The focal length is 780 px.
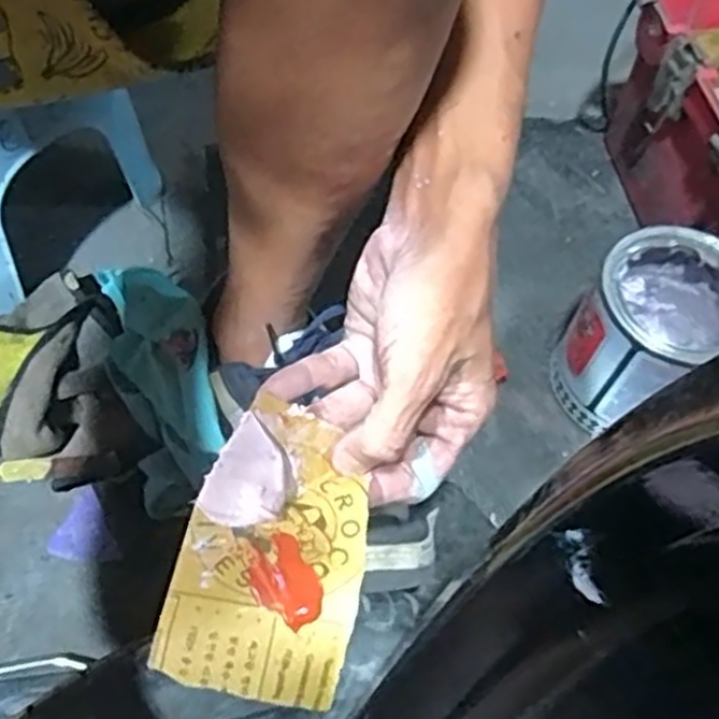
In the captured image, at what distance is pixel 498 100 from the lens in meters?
0.339

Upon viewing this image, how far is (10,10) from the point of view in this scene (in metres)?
0.329

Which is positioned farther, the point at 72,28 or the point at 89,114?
the point at 89,114

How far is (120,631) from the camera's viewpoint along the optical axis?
50.4cm

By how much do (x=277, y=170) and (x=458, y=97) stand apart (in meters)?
0.086

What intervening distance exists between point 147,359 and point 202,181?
0.874 ft

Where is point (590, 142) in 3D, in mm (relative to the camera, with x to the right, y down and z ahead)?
(222, -211, 757)

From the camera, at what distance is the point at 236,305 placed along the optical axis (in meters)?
0.469

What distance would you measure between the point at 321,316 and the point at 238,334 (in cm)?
5.3

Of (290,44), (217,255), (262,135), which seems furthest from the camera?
(217,255)

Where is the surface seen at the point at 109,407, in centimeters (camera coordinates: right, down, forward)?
(-17.6, 3.4, 54.1)

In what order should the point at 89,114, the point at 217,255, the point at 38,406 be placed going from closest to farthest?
the point at 38,406
the point at 89,114
the point at 217,255

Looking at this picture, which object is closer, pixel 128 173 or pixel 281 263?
pixel 281 263

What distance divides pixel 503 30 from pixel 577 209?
0.397 metres

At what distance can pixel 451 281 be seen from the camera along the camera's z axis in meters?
0.321

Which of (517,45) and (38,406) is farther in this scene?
(38,406)

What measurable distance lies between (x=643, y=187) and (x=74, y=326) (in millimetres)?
493

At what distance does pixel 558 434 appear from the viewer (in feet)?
1.989

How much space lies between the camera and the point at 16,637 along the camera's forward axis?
0.509m

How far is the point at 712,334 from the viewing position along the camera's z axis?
596mm

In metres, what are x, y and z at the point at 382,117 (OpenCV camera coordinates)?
(0.009, -0.097, 0.307)

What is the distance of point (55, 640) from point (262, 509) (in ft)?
0.876

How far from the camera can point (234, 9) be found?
10.78 inches
